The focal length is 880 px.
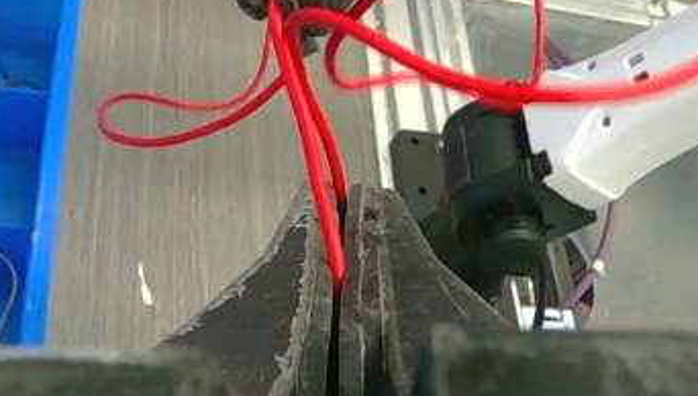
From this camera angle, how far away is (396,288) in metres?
0.10

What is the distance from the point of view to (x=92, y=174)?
0.54 m

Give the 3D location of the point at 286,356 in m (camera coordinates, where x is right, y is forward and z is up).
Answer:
(-0.005, 0.076, -0.013)

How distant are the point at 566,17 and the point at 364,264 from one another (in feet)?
2.31

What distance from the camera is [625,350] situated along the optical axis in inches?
1.36

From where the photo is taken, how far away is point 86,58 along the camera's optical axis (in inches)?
22.82

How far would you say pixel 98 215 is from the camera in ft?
1.73

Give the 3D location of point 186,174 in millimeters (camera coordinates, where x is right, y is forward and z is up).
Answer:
(-101, 560, 16)

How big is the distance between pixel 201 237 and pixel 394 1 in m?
0.27

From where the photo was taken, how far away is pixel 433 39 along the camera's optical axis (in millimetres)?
691

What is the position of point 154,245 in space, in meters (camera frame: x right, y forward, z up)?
(-0.115, 0.531, -0.027)

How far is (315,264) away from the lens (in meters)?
0.11

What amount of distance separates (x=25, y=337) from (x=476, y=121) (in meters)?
0.25

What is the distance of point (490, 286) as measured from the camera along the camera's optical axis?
0.55m

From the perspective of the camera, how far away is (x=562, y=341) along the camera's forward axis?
0.04 meters
